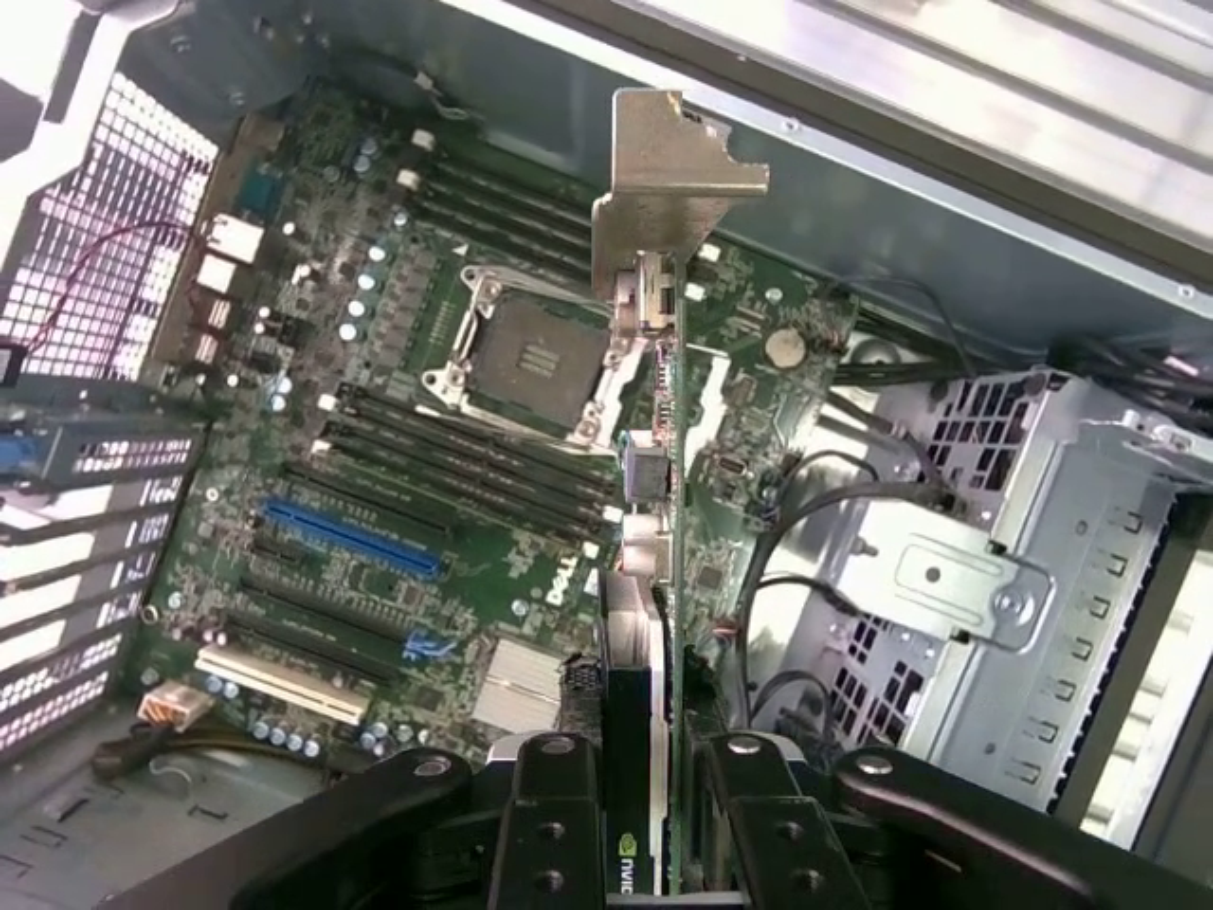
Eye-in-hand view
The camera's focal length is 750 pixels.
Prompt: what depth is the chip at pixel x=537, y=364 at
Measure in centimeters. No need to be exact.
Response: 37 cm

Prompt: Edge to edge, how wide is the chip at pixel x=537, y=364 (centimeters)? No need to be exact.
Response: 6 cm

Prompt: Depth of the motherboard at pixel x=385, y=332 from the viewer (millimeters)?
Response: 372 mm

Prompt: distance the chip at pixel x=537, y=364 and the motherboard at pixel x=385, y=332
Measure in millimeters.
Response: 77 mm

